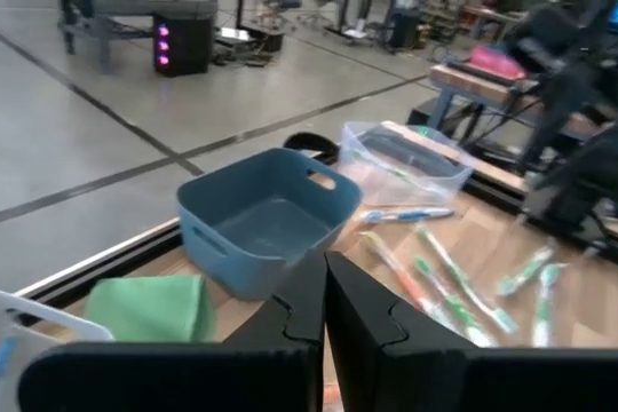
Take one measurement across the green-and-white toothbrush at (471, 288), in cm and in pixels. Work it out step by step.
Actual size ≈ 18.0 cm
Opposite edges: (417, 231), (513, 332)
Apparent size = √((513 − 417)² + (332 − 231)²) = 139 px
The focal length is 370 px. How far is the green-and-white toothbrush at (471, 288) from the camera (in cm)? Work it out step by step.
Depth = focal length × actual size ÷ apparent size = 370 × 18.0 ÷ 139 = 47.9 cm
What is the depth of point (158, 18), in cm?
316.1
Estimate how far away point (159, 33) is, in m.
3.207
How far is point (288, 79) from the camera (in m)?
3.912
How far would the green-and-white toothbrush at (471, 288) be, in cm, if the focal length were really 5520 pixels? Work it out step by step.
Depth = focal length × actual size ÷ apparent size = 5520 × 18.0 ÷ 139 = 714.8 cm
